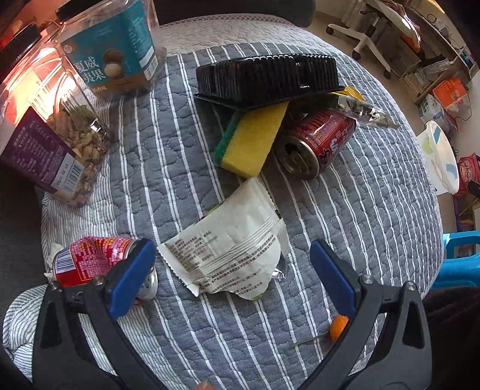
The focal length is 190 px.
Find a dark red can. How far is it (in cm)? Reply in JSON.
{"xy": [315, 144], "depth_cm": 13.7}
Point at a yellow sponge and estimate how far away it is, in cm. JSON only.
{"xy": [255, 138], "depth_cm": 11.9}
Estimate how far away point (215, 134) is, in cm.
18.1
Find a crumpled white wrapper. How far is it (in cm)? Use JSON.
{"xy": [231, 243], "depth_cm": 13.0}
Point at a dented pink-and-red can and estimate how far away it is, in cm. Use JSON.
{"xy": [90, 261], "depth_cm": 10.6}
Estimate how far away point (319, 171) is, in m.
0.148
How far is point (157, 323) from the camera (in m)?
0.127
